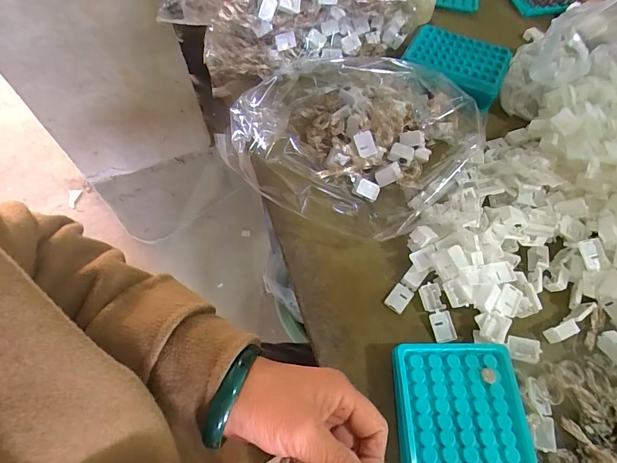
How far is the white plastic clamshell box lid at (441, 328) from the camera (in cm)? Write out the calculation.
Edge pixels: (437, 310), (447, 342)
Physical size: about 3.1 cm
Size in pixels = sqrt((447 - 437)^2 + (342 - 310)^2) = 34 px
Focal length: about 380 px
Distance = focal length * physical size / size in pixels = 380 * 3.1 / 34 = 34.6 cm
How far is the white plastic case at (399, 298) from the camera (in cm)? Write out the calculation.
Edge pixels: (407, 287), (390, 309)
Physical size: about 2.7 cm
Size in pixels = sqrt((407 - 390)^2 + (309 - 287)^2) = 28 px
Distance = focal length * physical size / size in pixels = 380 * 2.7 / 28 = 36.6 cm
